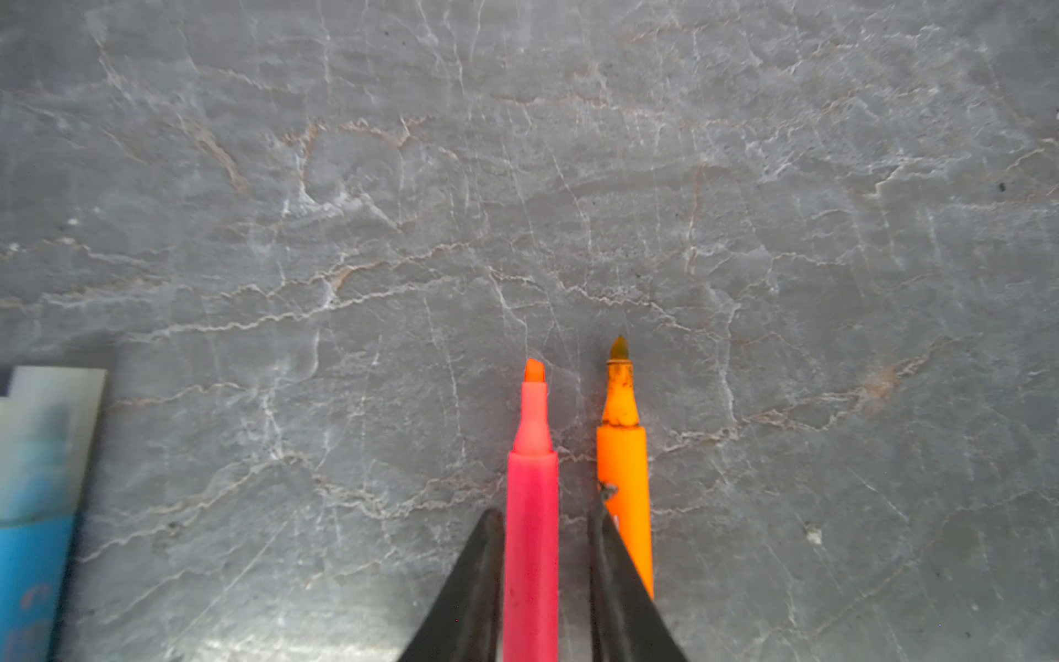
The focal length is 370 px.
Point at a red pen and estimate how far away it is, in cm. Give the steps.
Pixel: (531, 543)
Edge pixels: (507, 510), (557, 510)
Span in pixels = 557 − 507 = 50 px
True span ≈ 1.4 cm
Depth = focal length × true span / span in pixels = 370 × 1.4 / 50 = 10.4 cm
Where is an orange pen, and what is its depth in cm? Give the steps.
Pixel: (619, 435)
Edge pixels: (597, 469), (647, 467)
Span in pixels = √((647 − 597)² + (469 − 467)²) = 50 px
True span ≈ 1.5 cm
Depth = focal length × true span / span in pixels = 370 × 1.5 / 50 = 11.1 cm
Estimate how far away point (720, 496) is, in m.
0.125
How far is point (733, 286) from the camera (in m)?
0.139
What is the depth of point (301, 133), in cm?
12.8
